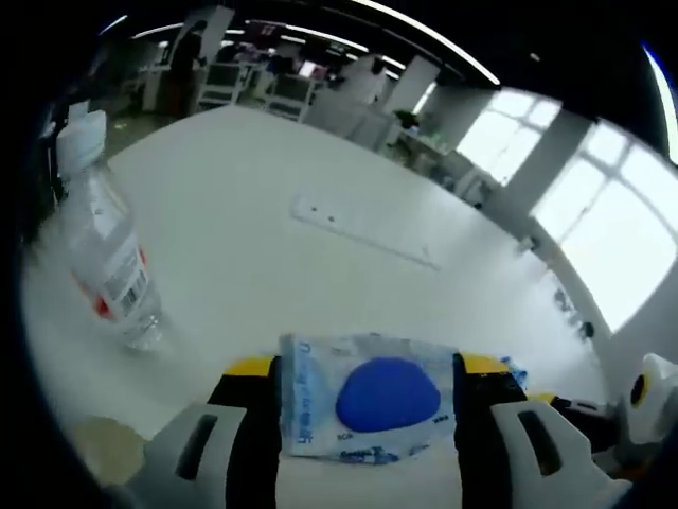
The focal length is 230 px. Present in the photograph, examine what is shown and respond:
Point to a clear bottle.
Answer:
(105,255)

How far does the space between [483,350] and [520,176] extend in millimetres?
3063

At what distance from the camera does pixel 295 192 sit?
373mm

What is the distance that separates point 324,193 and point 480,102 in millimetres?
4774

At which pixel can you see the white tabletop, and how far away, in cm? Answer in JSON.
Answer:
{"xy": [265, 265], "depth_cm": 24.4}

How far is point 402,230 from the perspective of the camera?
454mm

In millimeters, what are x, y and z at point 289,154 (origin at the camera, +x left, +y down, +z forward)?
(172, -255, 476)

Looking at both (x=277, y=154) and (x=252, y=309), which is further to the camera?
(x=277, y=154)

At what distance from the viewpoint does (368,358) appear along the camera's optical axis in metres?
0.20

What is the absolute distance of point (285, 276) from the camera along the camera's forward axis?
0.25m

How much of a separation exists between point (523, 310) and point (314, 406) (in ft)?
2.01

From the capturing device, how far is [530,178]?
2.16m

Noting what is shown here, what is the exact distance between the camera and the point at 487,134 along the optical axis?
9.802 ft

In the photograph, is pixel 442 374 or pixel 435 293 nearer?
pixel 442 374

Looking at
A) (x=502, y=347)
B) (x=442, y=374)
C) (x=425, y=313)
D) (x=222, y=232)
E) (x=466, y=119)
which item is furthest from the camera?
(x=466, y=119)

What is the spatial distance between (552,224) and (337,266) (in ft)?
8.75

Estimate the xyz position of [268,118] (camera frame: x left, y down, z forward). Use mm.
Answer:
(333, -509, 634)

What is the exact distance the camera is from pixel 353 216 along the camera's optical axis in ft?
1.32

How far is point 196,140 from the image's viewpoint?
0.35m
